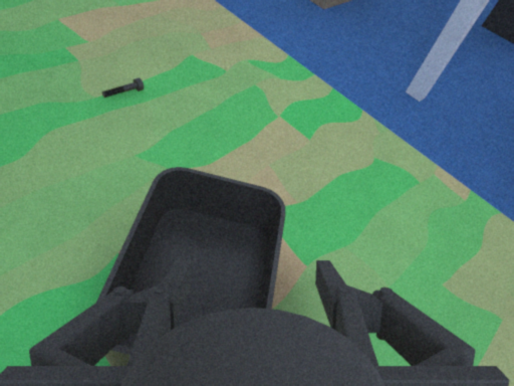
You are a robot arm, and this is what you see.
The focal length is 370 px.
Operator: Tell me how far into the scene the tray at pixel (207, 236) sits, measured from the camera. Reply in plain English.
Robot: Approximately 25.7 cm.
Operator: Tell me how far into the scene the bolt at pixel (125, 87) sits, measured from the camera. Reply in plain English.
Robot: Approximately 32.8 cm.
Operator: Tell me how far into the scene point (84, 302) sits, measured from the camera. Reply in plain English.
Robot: Approximately 21.9 cm.
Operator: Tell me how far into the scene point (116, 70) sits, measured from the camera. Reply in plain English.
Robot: Approximately 35.3 cm.
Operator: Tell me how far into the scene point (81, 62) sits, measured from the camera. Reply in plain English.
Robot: Approximately 35.1 cm.
